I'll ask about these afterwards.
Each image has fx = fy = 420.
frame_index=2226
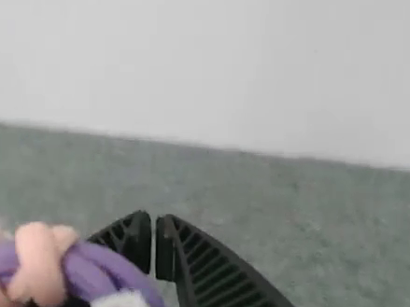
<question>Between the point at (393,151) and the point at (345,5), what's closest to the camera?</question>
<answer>That's the point at (345,5).</answer>
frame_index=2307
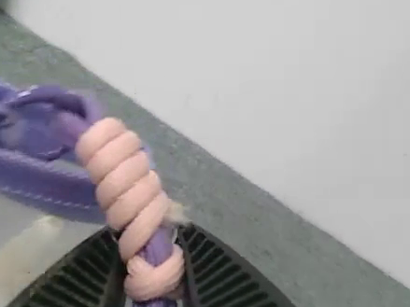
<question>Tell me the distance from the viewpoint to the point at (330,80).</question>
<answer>It's roughly 44.2 cm from the lens.</answer>
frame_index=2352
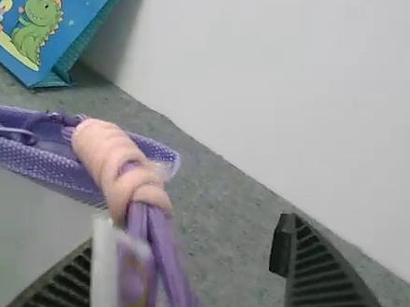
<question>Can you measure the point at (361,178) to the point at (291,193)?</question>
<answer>They're about 9.4 cm apart.</answer>
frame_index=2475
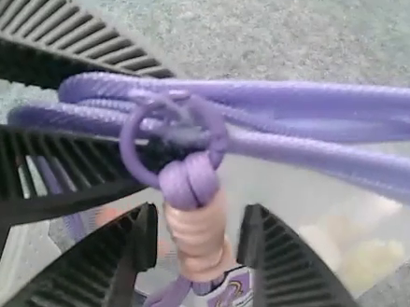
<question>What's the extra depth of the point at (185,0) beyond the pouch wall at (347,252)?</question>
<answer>Approximately 12.8 cm.</answer>
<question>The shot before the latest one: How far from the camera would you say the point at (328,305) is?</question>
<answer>9.0 cm or so.</answer>
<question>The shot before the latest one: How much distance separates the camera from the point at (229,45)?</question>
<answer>55.7 cm, roughly.</answer>
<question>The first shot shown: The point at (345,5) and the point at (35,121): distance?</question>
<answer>36.0 cm</answer>
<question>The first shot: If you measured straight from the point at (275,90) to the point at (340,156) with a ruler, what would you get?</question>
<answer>They're about 10.9 cm apart.</answer>
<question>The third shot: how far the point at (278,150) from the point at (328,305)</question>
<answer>Estimated: 47.8 cm.</answer>
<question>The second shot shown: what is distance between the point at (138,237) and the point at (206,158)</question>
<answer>Around 41.6 cm.</answer>
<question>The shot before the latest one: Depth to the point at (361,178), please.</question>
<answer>I'd say 51.3 cm.</answer>
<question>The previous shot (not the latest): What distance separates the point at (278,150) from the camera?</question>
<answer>About 56.1 cm from the camera.</answer>
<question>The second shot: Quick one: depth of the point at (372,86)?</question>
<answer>Maybe 42.9 cm.</answer>
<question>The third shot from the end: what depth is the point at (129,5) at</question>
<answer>Maybe 48.8 cm.</answer>
